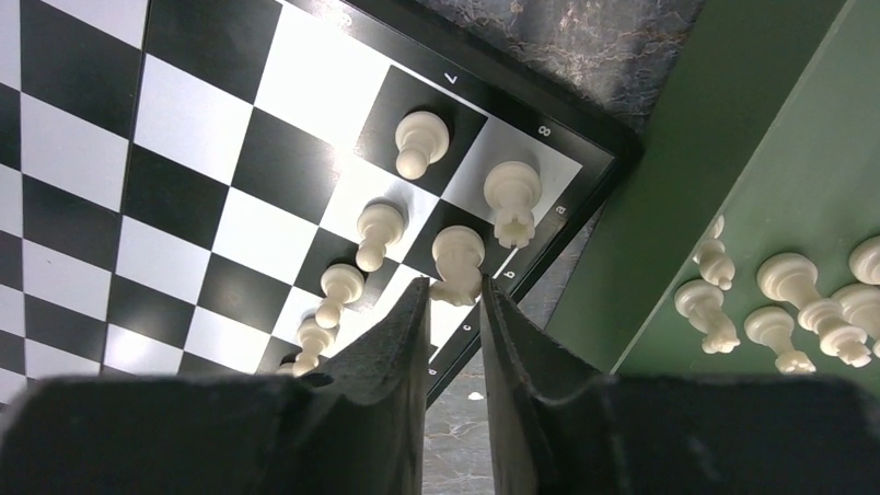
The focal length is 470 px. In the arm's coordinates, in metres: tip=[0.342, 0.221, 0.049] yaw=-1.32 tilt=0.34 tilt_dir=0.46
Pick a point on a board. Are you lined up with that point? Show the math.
Board: at (210, 89)
Going straight down, the gripper lands at: (455, 288)
Offset right in the picture ≈ -0.073 m
Offset up in the picture ≈ 0.058 m
Picture right, in the arm's axes = (cos(yaw), sin(yaw)) = (cos(-1.32), sin(-1.32)) = (0.248, -0.969)
Picture up, in the arm's axes = (-sin(yaw), cos(yaw)) = (0.969, 0.248)
Move = offset right * picture right + offset up * picture up = -0.073 * (0.248, -0.969) + 0.058 * (0.969, 0.248) = (0.038, 0.085) m
Goal = tip + move = (0.342, 0.221) + (0.038, 0.085) = (0.380, 0.306) m
Distance to move = sqrt(0.038^2 + 0.085^2) = 0.093 m
Lined up (within 0.02 m)? 0.093 >= 0.02, so no
